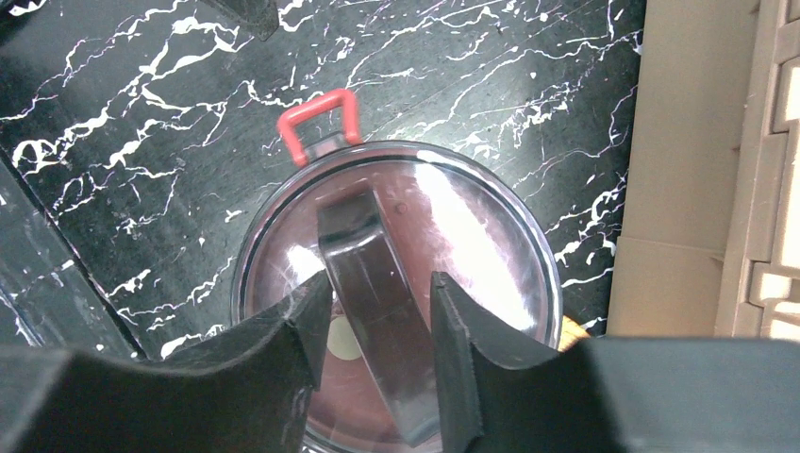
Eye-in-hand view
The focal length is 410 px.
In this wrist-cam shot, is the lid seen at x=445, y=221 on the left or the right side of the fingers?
Right
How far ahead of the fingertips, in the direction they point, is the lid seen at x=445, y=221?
Approx. 0.030 m
